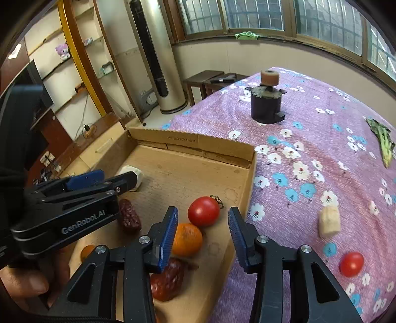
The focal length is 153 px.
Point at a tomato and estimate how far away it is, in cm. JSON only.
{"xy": [204, 211], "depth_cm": 14.1}
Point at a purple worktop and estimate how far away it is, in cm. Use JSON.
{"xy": [309, 139], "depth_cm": 20.5}
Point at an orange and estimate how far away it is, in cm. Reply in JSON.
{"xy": [187, 239], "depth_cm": 12.5}
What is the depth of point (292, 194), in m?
0.161
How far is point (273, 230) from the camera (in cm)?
14.2
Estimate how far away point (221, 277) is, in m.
0.110
